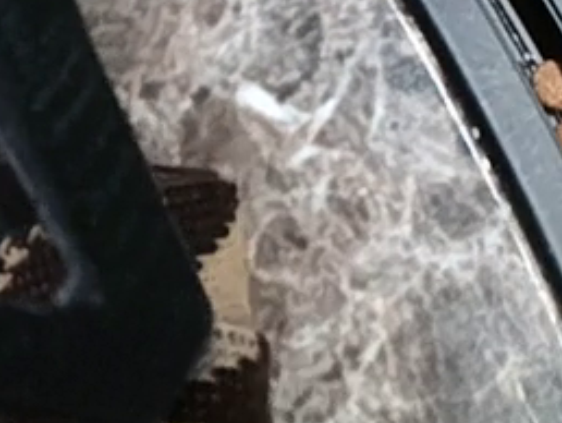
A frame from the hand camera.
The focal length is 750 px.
(1) Work out how far the spot at pixel x=81, y=380 is from the camera's viewpoint.
(A) 6.5 centimetres
(B) 12.0 centimetres
Solution: (A)
(2) Nearer to camera: the spot at pixel x=238, y=402, or the spot at pixel x=332, y=216?
(A) the spot at pixel x=332, y=216
(B) the spot at pixel x=238, y=402
Solution: (B)
(3) How far does the spot at pixel x=332, y=216 sit from the spot at pixel x=373, y=182? Answer in cm.
Solution: 0.8 centimetres.
(4) Estimate the camera's range to the spot at pixel x=175, y=103.
(A) 25.4 centimetres
(B) 11.4 centimetres
(C) 17.1 centimetres
Solution: (B)
